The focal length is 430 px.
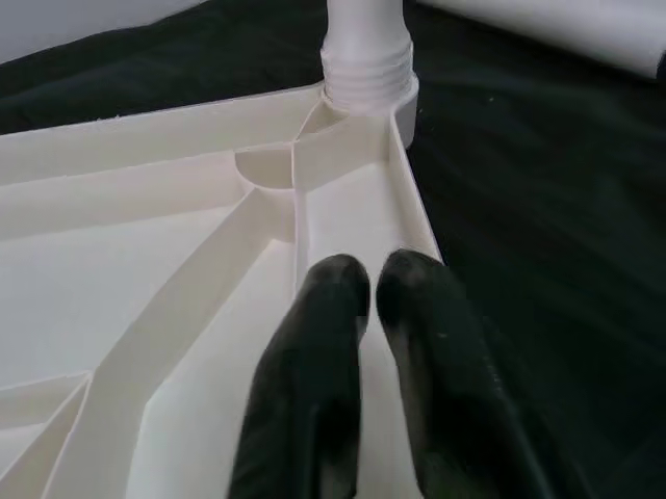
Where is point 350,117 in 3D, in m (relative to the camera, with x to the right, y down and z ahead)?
(0.006, -0.064, 0.214)

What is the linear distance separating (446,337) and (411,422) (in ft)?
0.069

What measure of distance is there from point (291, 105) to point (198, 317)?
0.125 meters

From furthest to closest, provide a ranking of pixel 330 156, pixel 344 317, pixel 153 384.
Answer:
1. pixel 330 156
2. pixel 153 384
3. pixel 344 317

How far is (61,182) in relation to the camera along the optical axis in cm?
22.8

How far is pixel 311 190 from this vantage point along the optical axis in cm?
21.0

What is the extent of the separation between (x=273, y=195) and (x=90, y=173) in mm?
104

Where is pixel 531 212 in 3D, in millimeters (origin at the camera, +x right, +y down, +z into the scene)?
(91, -15, 200)

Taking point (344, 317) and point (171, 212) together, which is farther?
point (171, 212)

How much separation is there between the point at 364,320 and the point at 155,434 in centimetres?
10.0

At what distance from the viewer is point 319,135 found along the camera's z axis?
0.683ft

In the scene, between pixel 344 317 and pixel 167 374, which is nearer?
pixel 344 317

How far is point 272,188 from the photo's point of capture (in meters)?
0.216

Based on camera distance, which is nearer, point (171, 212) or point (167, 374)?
point (167, 374)

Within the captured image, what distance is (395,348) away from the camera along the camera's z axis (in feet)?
0.283

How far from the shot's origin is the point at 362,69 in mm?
208

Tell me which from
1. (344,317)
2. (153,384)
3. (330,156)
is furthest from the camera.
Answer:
(330,156)

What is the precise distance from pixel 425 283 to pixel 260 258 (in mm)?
129

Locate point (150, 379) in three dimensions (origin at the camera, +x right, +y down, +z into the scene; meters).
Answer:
(-0.067, 0.049, 0.152)

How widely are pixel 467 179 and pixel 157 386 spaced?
0.175 metres

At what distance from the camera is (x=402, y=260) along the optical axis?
0.292 feet

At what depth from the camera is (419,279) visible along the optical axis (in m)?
0.078

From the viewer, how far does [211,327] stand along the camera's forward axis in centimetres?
17.1
